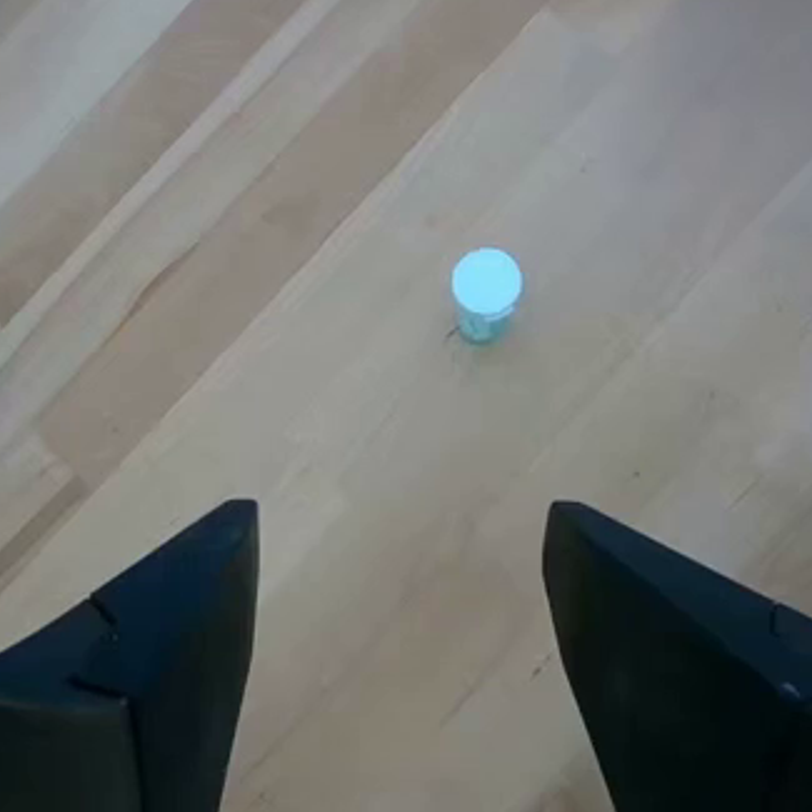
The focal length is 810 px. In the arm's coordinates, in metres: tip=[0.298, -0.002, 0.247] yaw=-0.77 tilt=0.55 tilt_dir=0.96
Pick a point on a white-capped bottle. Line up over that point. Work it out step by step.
White-capped bottle: at (485, 291)
Going straight down, the gripper lands at: (409, 565)
Error right in the picture ≈ 0.032 m
Error up in the picture ≈ 0.103 m
Picture right, in the arm's axes = (cos(yaw), sin(yaw)) = (cos(-0.77), sin(-0.77)) = (0.718, -0.696)
Picture up, in the arm's axes = (-sin(yaw), cos(yaw)) = (0.696, 0.718)
Move = error right * picture right + error up * picture up = 0.032 * (0.718, -0.696) + 0.103 * (0.696, 0.718) = (0.095, 0.052) m
Goal = tip + move = (0.298, -0.002) + (0.095, 0.052) = (0.393, 0.050) m
Length of the move = sqrt(0.095^2 + 0.052^2) = 0.108 m
Already lined up (within 0.02 m)? 0.108 >= 0.02, so no
